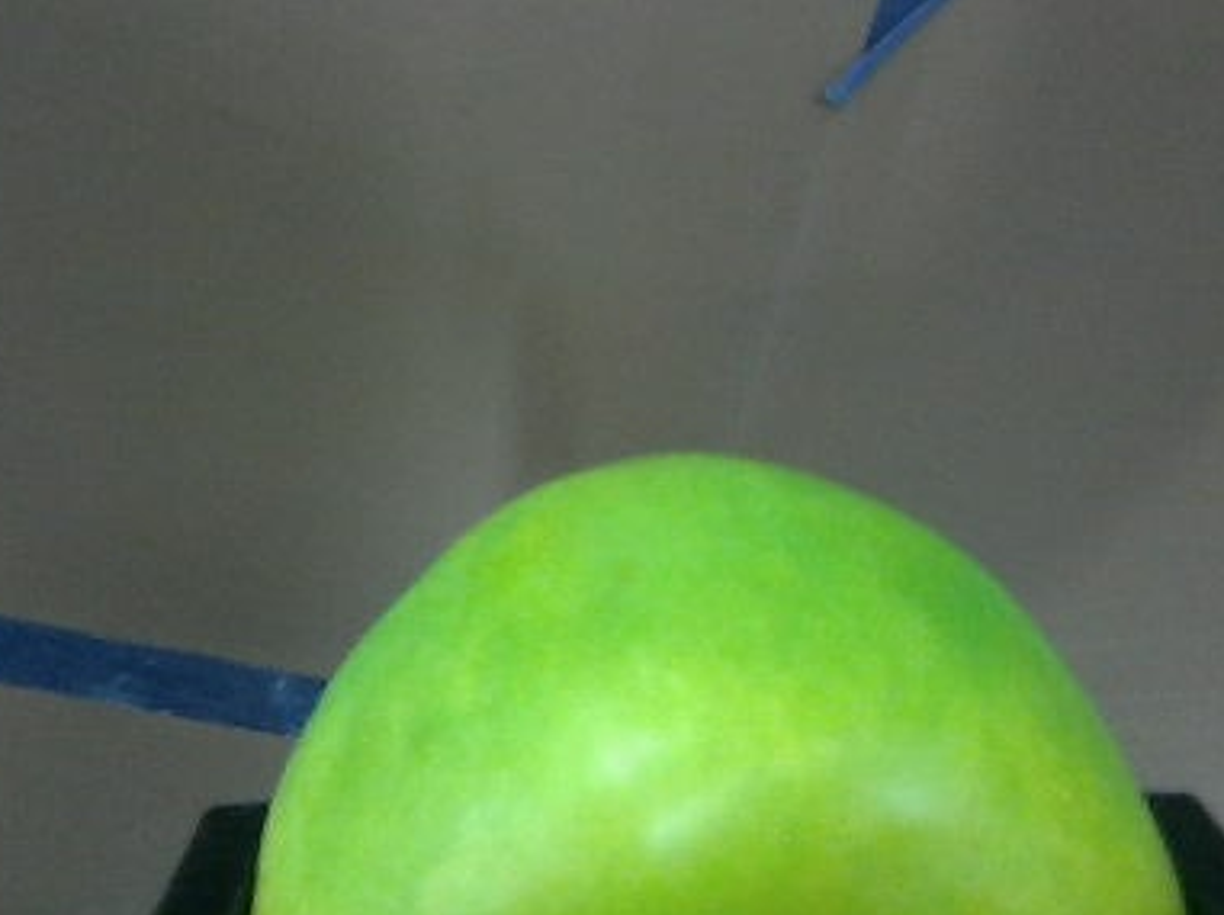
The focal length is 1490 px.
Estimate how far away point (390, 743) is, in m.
0.135
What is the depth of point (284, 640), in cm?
20.5
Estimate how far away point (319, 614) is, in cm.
20.5
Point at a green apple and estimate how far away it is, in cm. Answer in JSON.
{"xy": [708, 778], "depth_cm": 12.4}
